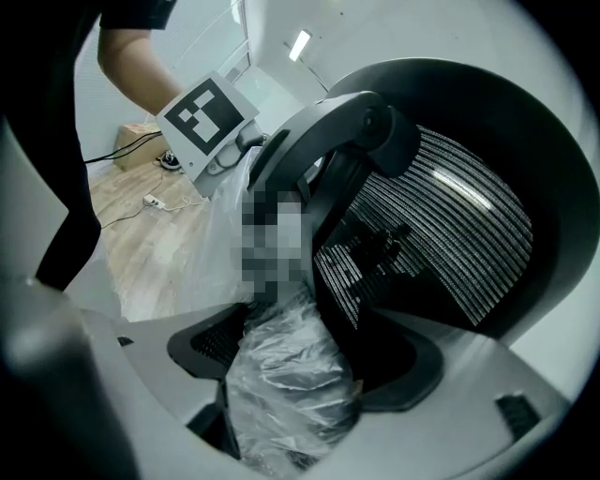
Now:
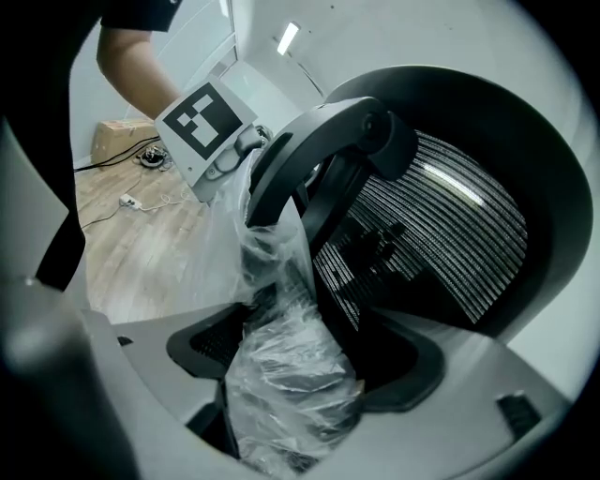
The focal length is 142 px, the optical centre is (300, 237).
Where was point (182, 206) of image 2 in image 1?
[202, 207]
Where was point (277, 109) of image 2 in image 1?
[289, 113]
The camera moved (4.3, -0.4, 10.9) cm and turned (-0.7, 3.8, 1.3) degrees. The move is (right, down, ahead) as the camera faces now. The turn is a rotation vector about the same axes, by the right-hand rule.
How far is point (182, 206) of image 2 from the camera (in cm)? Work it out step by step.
Same point in image 1: (202, 207)
Lens distortion: too large to triangulate
Depth ≈ 137.9 cm
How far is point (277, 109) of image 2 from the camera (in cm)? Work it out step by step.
Same point in image 1: (289, 113)
Lens distortion: too large to triangulate
Depth ≈ 331.0 cm
